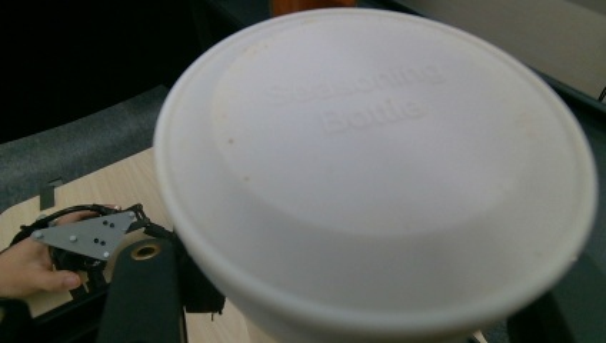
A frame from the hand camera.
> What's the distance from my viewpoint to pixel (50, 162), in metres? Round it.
I'd estimate 1.30 metres.
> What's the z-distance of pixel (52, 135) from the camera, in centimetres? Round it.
I'd say 139 centimetres.
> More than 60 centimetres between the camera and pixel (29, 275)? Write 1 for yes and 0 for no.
0
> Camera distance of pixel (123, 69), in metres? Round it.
Looks like 1.28 metres.
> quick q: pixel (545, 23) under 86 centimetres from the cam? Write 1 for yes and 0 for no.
0
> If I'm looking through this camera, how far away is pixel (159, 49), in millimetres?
It's roughly 1303 millimetres from the lens.
